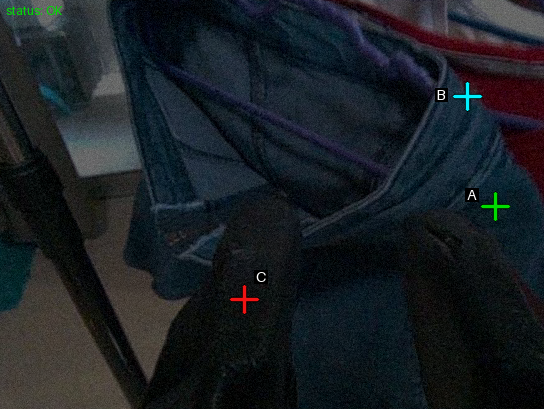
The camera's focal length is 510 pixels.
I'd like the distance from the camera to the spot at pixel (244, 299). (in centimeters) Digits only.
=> 7
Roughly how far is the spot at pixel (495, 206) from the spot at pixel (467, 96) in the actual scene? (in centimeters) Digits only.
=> 5
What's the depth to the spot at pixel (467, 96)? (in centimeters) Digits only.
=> 20
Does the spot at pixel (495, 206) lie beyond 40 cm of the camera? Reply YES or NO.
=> NO.
